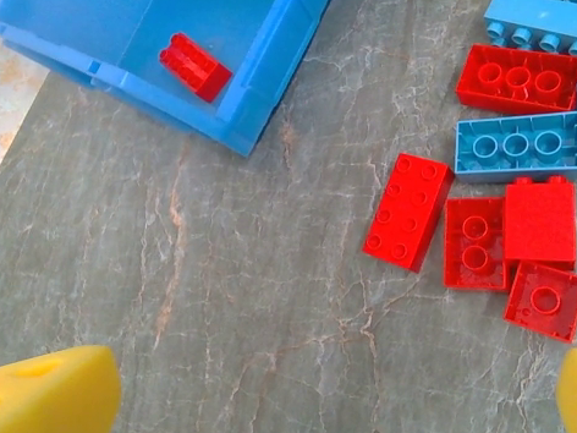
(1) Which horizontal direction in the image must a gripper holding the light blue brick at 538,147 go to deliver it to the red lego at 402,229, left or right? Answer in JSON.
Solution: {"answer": "left"}
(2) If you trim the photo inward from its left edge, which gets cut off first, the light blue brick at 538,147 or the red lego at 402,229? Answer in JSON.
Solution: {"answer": "the red lego"}
